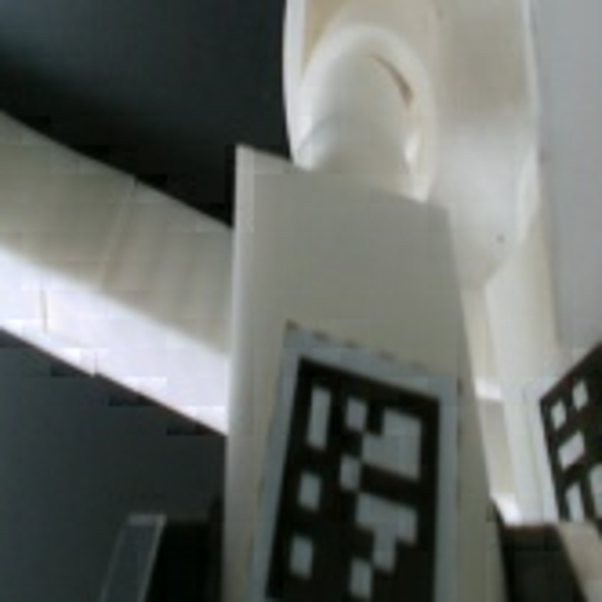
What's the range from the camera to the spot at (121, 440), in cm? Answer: Roughly 24.6 cm.
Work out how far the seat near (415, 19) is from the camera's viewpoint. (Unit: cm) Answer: Roughly 12.5 cm.
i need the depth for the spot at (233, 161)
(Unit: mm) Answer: Roughly 177 mm.
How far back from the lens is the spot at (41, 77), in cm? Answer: Roughly 17.8 cm.
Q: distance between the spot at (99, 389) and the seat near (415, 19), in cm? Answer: Roughly 16.2 cm.
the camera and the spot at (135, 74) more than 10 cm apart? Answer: Yes.
